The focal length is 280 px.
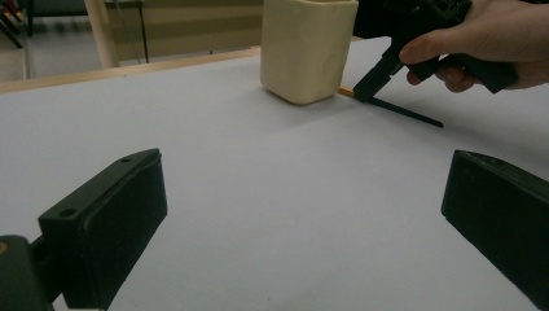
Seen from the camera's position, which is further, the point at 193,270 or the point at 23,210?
the point at 23,210

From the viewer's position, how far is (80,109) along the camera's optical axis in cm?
29.2

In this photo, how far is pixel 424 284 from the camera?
165mm

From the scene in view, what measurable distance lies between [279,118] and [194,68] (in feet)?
0.60

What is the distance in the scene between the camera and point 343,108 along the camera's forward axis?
344mm

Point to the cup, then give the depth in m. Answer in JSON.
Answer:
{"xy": [308, 49], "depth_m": 0.294}

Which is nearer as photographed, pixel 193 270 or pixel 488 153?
pixel 193 270

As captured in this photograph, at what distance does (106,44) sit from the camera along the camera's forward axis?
1.41 meters

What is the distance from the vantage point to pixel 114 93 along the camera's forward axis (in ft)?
1.07

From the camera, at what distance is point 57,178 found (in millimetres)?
211

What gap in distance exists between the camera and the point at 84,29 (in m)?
3.06

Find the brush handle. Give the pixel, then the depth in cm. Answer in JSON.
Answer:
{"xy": [405, 112], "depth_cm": 34.0}

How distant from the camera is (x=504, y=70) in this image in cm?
26.2

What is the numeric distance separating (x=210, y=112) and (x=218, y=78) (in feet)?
0.32

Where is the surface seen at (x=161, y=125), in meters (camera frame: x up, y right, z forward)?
(0.031, -0.114, 0.281)

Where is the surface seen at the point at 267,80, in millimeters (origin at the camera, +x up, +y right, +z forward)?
(92, -9, 347)

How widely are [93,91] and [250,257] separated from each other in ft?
0.94

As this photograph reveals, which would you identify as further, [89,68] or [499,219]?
[89,68]

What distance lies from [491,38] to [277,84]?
8.18 inches
